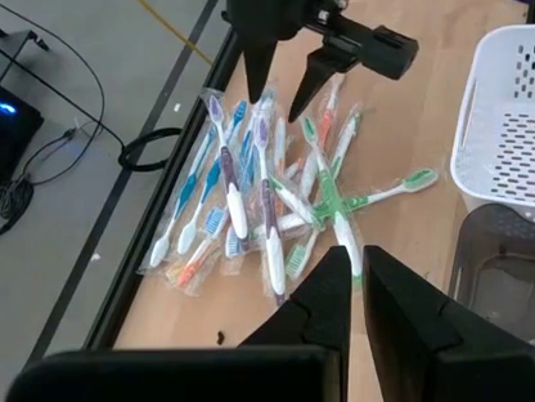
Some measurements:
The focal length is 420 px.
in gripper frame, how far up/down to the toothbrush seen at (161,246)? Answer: 148 mm down.
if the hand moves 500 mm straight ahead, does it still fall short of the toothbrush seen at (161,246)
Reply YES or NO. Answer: NO.
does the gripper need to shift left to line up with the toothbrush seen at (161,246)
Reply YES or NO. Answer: YES.
